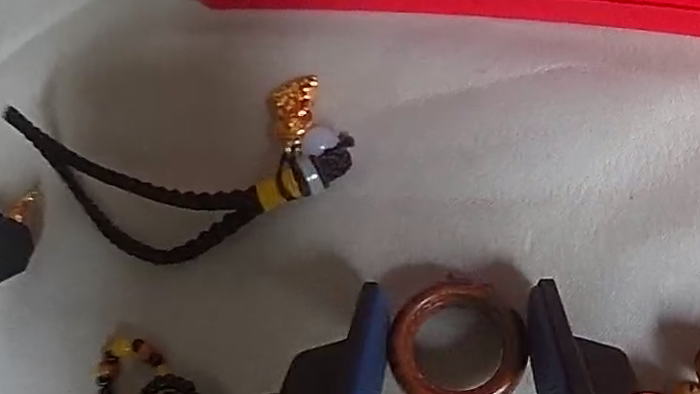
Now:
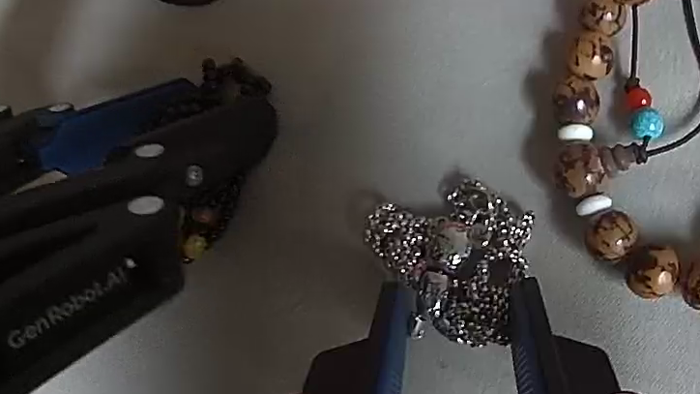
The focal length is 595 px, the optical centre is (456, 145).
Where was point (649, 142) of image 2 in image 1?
out of view
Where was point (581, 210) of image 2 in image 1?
out of view
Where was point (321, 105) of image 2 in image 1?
out of view
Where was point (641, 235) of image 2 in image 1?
out of view
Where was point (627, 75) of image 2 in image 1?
out of view
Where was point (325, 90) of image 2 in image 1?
out of view
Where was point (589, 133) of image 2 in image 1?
out of view
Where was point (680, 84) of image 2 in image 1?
out of view
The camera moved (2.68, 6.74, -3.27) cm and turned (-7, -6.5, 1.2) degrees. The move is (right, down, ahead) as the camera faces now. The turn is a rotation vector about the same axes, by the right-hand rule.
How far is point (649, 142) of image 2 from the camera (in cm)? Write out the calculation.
Same point in image 1: out of view, so can't triangulate
Estimated depth ≈ 12.8 cm
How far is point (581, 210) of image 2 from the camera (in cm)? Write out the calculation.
Same point in image 1: out of view, so can't triangulate
Estimated depth ≈ 12.3 cm
